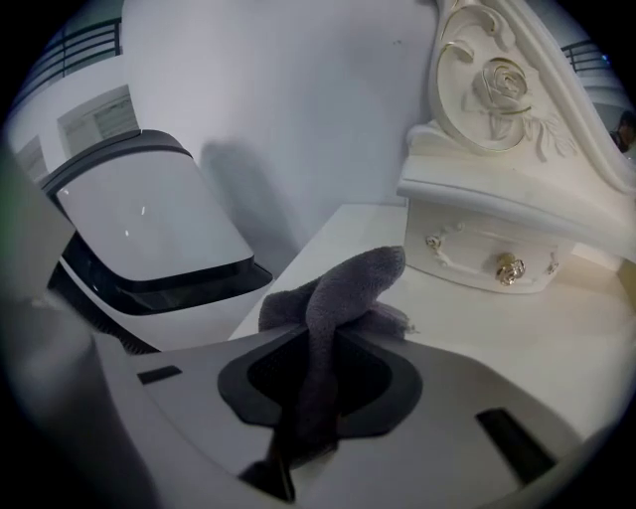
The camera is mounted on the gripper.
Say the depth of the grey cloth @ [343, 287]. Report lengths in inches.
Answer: around 3.9 in
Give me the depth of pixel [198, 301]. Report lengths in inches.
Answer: around 8.5 in
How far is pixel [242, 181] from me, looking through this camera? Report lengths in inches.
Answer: around 15.1 in
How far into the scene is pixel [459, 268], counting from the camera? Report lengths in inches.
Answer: around 3.9 in
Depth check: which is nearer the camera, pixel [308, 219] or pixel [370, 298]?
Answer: pixel [370, 298]
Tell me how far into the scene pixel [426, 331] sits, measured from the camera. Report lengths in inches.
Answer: around 3.8 in
